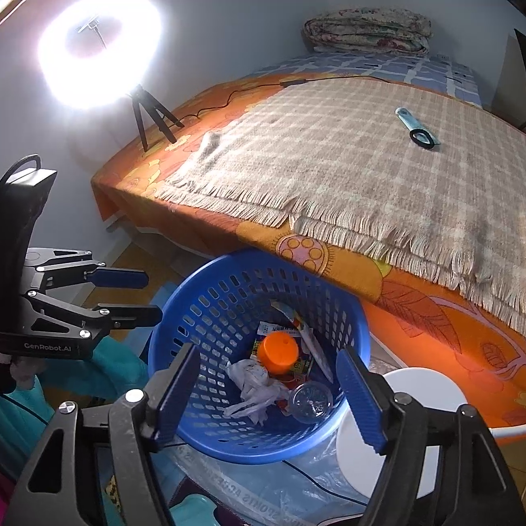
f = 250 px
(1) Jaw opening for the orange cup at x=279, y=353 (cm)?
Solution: 6.2
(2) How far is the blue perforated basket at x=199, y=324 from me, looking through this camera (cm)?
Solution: 35.4
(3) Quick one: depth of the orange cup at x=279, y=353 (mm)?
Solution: 365
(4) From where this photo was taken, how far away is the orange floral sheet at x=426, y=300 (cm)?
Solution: 17.3
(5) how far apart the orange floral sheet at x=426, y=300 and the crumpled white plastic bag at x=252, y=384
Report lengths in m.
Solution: 0.310
